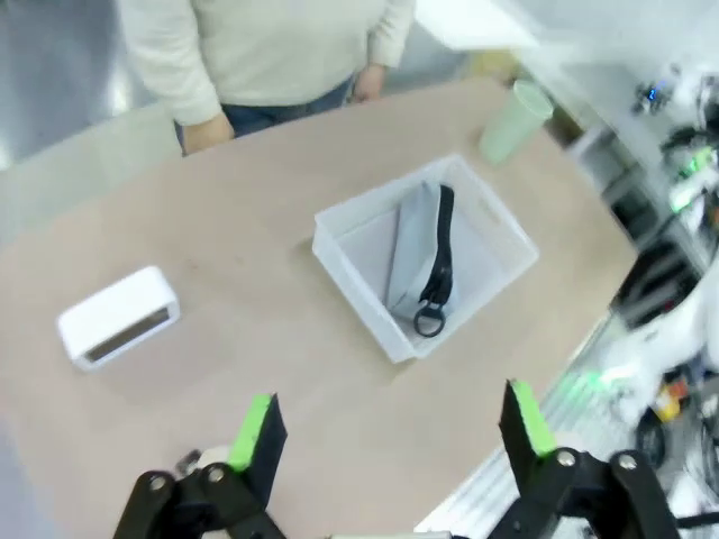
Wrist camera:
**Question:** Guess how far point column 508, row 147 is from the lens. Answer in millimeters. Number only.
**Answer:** 731

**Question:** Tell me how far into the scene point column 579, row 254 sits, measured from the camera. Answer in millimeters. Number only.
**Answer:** 751

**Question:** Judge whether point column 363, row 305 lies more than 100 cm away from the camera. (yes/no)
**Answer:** no

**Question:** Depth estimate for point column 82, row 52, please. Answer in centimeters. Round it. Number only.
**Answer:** 149

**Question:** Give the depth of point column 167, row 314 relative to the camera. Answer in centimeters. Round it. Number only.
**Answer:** 42

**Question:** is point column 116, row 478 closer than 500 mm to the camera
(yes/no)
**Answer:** yes

